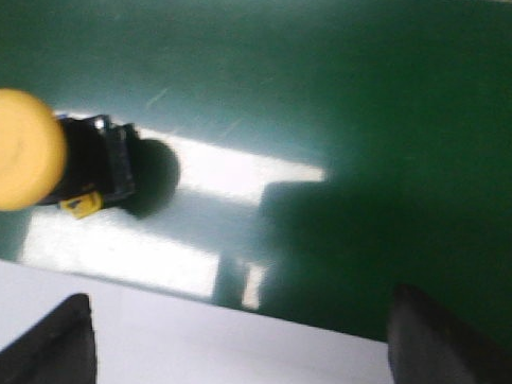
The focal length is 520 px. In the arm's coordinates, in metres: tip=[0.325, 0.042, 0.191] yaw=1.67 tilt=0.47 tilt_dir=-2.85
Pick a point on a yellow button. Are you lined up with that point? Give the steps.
Yellow button: at (4, 140)
Where the gripper would land: (275, 286)
Error right in the picture ~ -0.072 m
Error up in the picture ~ 0.050 m
Picture right, in the arm's axes = (cos(yaw), sin(yaw)) = (cos(1.67), sin(1.67)) = (-0.099, 0.995)
Picture up, in the arm's axes = (-sin(yaw), cos(yaw)) = (-0.995, -0.099)
Move = error right * picture right + error up * picture up = -0.072 * (-0.099, 0.995) + 0.050 * (-0.995, -0.099) = (-0.043, -0.077) m
New position = tip + move = (0.325, 0.042) + (-0.043, -0.077) = (0.282, -0.035) m
Length of the move = sqrt((-0.043)**2 + (-0.077)**2) = 0.088 m
Lined up (within 0.02 m)? 0.088 >= 0.02, so no
